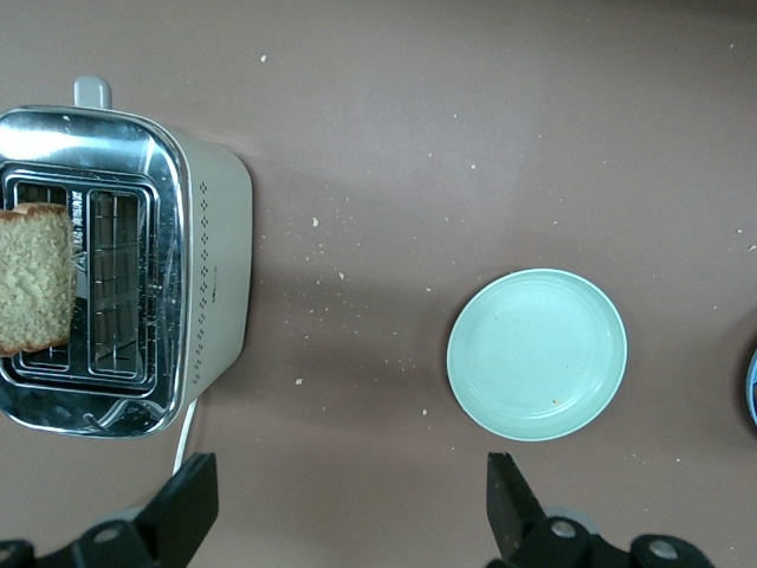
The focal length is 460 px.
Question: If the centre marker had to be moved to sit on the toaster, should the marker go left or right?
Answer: left

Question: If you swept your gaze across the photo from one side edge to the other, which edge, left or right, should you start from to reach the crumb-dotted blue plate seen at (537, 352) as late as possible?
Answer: left

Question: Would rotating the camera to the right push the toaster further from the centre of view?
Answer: yes

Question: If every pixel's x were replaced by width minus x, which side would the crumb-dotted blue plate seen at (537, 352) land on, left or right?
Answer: left

